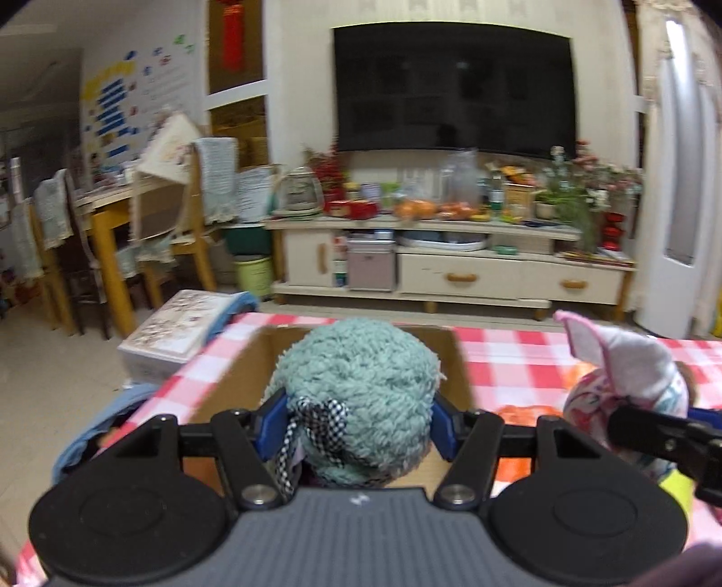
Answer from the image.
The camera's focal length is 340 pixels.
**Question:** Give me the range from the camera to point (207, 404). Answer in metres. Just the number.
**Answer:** 0.24

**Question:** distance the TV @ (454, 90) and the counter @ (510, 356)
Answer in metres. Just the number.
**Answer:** 1.35

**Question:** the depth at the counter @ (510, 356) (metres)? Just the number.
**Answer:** 0.45

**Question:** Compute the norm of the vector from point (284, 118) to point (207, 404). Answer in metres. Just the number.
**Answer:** 1.69

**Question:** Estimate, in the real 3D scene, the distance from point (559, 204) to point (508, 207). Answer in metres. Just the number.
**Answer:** 0.27

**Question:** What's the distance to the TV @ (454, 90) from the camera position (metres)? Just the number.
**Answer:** 1.24

